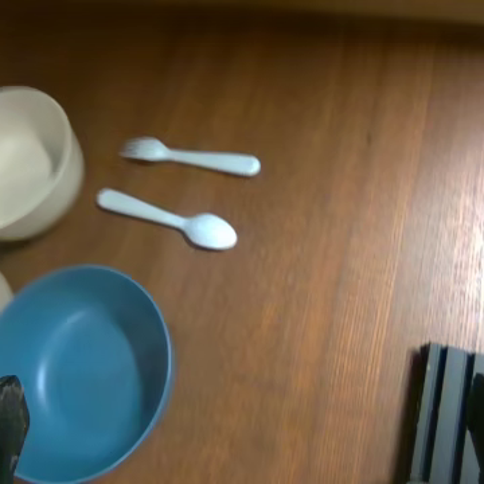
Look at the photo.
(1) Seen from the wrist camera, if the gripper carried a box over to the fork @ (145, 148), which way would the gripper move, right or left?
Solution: left
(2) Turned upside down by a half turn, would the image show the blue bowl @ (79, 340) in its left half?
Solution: no
